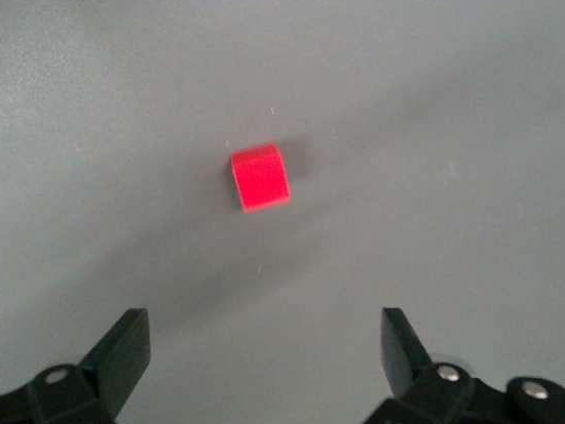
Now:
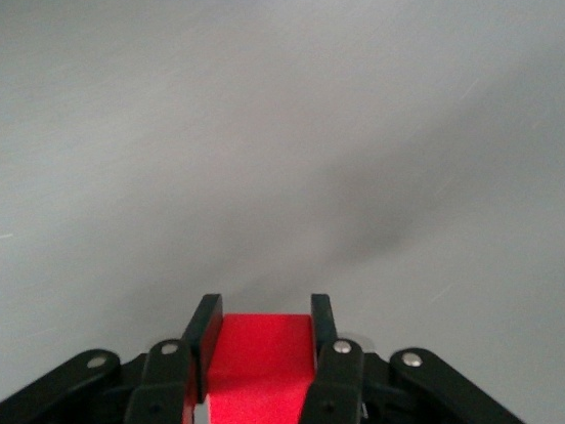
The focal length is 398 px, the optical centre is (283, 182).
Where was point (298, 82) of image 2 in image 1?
[117, 111]
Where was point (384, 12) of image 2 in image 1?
[189, 61]
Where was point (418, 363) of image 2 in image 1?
on the gripper
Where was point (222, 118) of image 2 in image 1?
[53, 135]
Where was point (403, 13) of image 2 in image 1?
[205, 64]
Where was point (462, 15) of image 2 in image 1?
[254, 69]
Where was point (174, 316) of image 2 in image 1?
[17, 291]
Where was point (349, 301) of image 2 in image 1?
[167, 285]
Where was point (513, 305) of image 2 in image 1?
[303, 295]
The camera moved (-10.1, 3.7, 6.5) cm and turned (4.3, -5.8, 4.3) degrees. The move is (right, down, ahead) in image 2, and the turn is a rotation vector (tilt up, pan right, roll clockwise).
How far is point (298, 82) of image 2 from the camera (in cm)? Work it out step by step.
Same point in image 1: (117, 111)
Lens distortion: small
Corrected for the turn = (117, 111) rotated by (-4.3, 5.8, -4.3) degrees = (160, 154)
Disparity in x = 160 - 298 = -138 px
Pixels from centre = 160 - 283 = -123 px
Depth = (focal length · move right - pixels from centre · move ahead) / disparity = (398 · (-10.1) - (-123) · 6.5) / (-138) = (-4019.8 - (-799.5)) / (-138) = -3220.3 / (-138) = 23.3 cm
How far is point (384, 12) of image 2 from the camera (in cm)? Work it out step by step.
Same point in image 1: (189, 61)
Lens distortion: small
Corrected for the turn = (189, 61) rotated by (-4.3, 5.8, -4.3) degrees = (225, 101)
Disparity in x = 225 - 384 = -159 px
Pixels from centre = 225 - 283 = -58 px
Depth = (focal length · move right - pixels from centre · move ahead) / disparity = (398 · (-10.1) - (-58) · 6.5) / (-159) = (-4019.8 - (-377)) / (-159) = -3642.8 / (-159) = 22.9 cm
